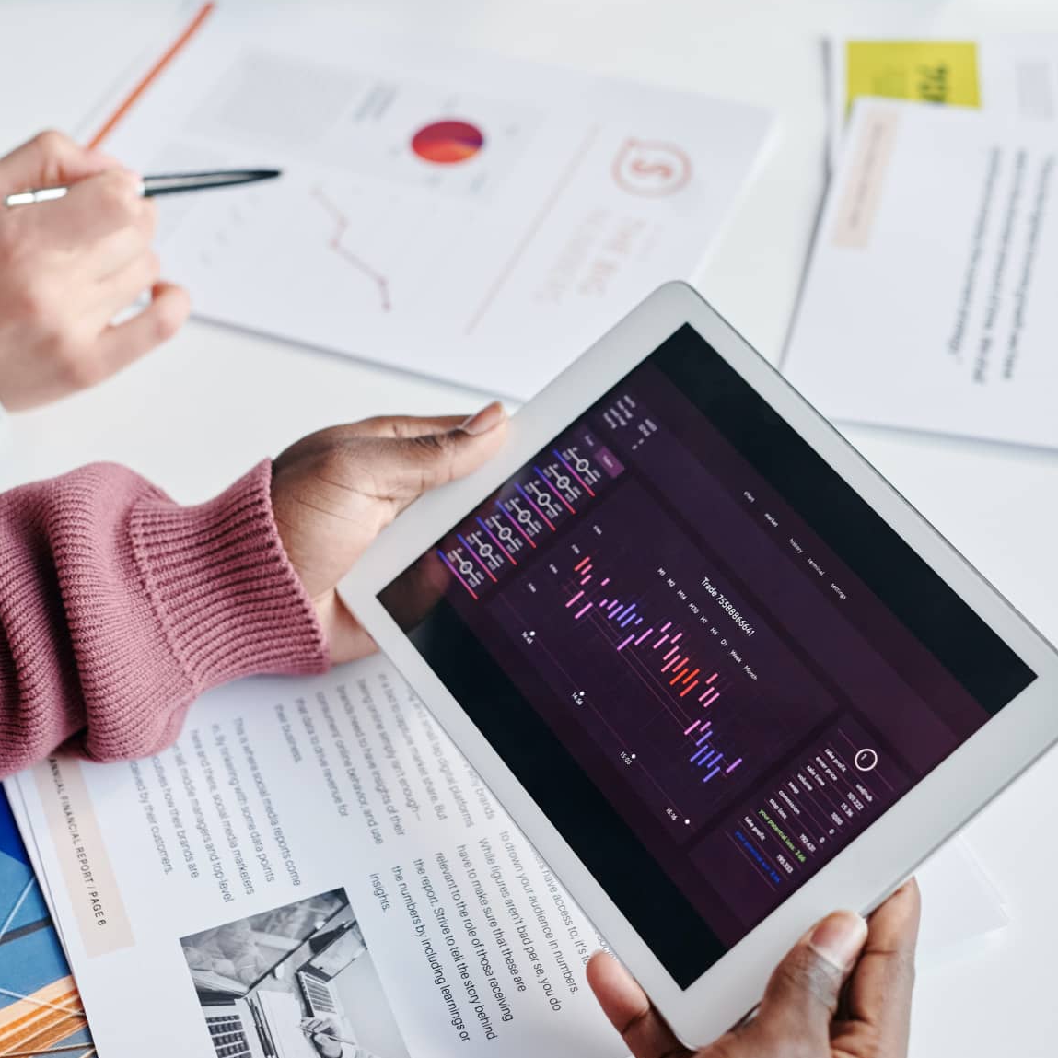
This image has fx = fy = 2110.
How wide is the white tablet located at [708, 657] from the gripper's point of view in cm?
15.7 centimetres

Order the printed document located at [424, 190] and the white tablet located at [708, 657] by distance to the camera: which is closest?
the white tablet

